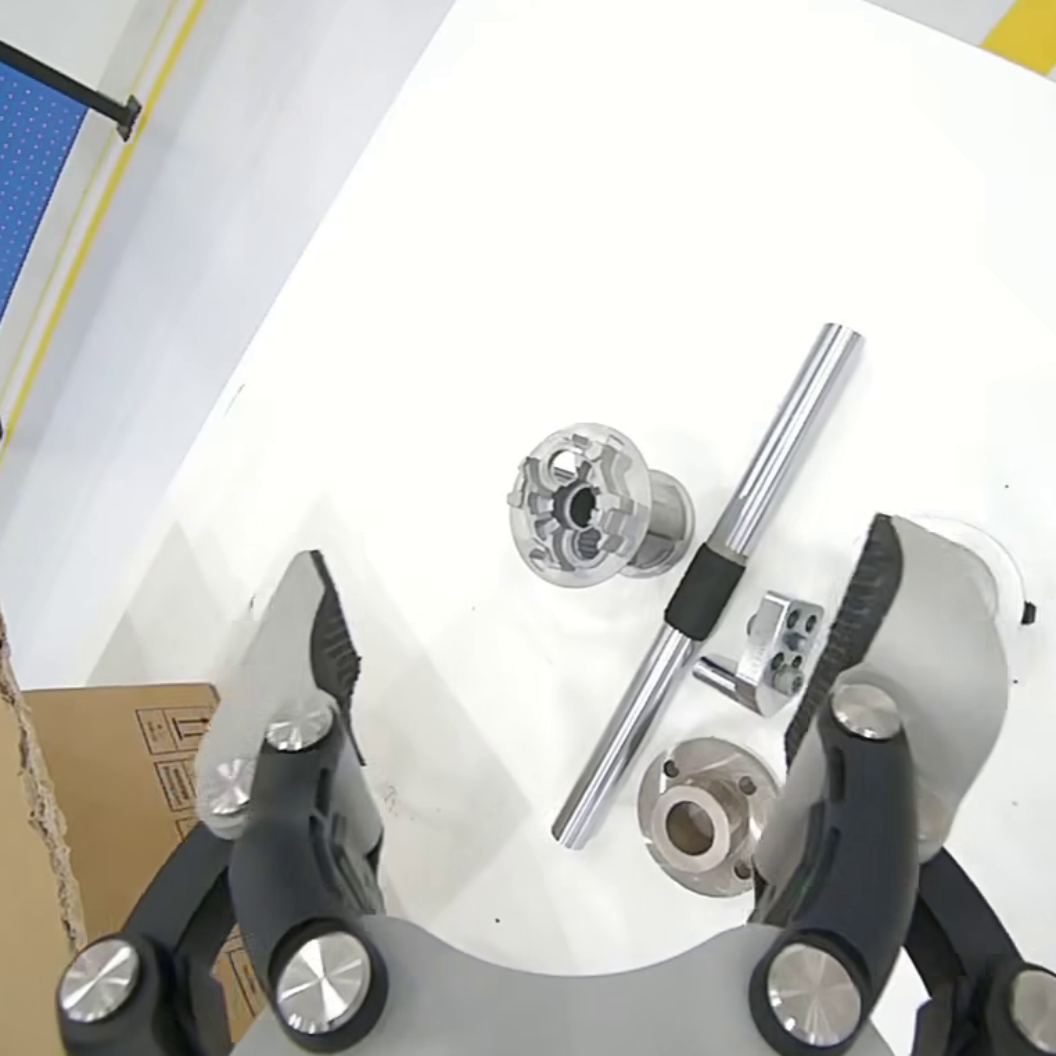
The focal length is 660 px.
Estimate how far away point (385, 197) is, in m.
0.394
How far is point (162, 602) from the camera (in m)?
0.485
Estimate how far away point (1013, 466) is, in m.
0.204
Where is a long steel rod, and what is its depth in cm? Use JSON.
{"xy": [805, 403], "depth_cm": 23.0}
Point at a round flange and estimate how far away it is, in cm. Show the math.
Position in the image: (707, 796)
Endpoints: (682, 884), (722, 740)
Apparent span = √((722 - 682)² + (884 - 740)²) = 149 px
Real span ≈ 5.2 cm
Distance = focal length · real span / apparent span = 660 · 5.2 / 149 = 23.0 cm
